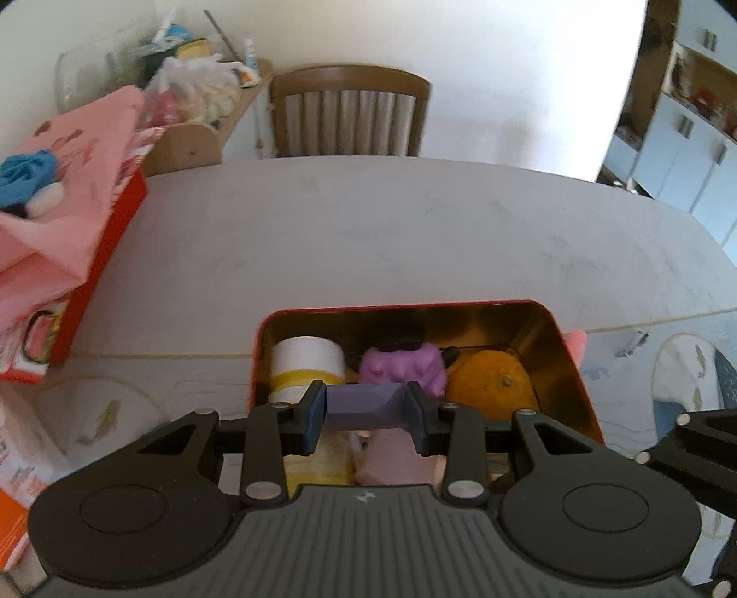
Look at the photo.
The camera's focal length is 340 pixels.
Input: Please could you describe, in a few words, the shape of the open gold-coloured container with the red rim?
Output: Rectangular with rounded corners
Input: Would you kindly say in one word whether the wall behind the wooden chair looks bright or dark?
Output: Bright
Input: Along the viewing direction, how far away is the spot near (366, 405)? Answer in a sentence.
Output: Relative to the camera, the spot near (366, 405) sits at a depth of 13.4 centimetres.
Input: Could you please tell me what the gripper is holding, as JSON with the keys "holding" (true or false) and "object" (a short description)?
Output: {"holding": true, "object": "purple block"}
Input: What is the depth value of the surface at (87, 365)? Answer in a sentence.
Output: Along the camera's viewing axis, the surface at (87, 365) is 22.2 centimetres out.
